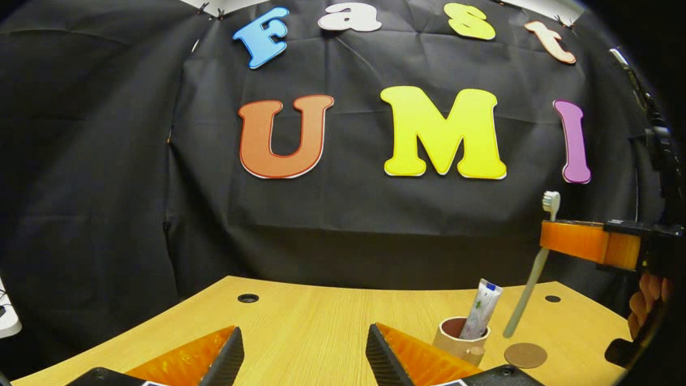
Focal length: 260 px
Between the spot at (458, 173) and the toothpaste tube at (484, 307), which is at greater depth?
The spot at (458, 173) sits farther back.

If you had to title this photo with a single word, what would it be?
Toothbrush

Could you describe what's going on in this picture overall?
A light wooden table stands in front of a black cloth backdrop decorated with big colourful letters. A gripper with orange fingers reaches in from the right holding a toothbrush near a cup with a tube in it. Another pair of orange gripper fingers pokes in from the bottom of the view.

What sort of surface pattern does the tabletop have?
Light wood grain

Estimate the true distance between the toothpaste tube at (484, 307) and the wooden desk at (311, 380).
They're about 24.5 centimeters apart.

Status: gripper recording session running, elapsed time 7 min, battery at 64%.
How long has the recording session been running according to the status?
It has been running for 7 minutes.

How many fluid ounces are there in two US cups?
16 fluid ounces

